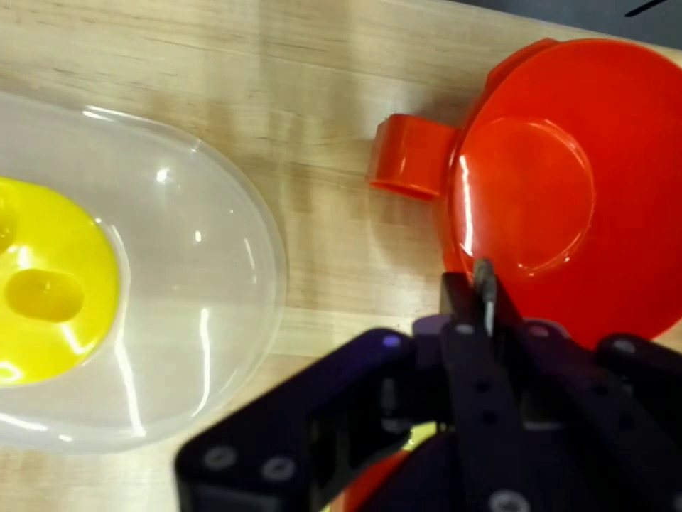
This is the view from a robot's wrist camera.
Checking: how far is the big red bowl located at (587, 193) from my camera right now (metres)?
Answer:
It's about 0.297m away.
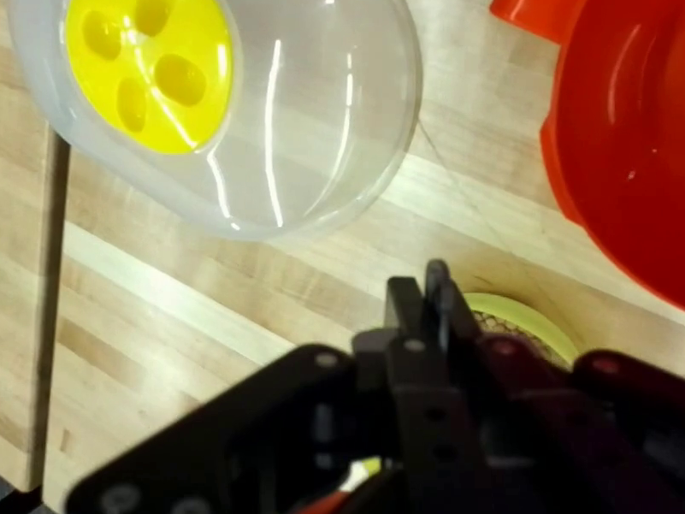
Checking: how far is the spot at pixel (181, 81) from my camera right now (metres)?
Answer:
It's about 0.288m away.
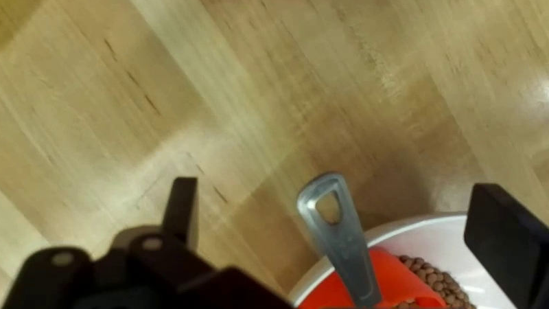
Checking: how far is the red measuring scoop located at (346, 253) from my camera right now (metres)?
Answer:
It's about 0.195m away.
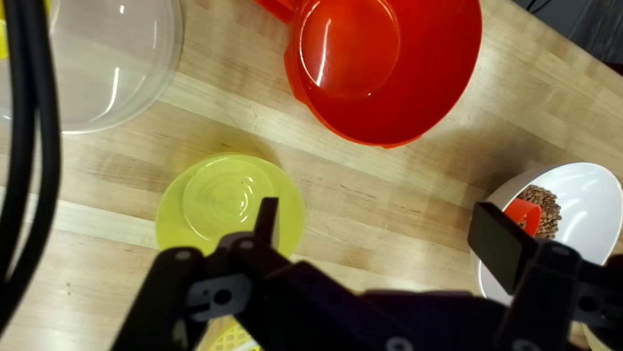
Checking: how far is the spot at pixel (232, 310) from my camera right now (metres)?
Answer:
It's about 0.115m away.
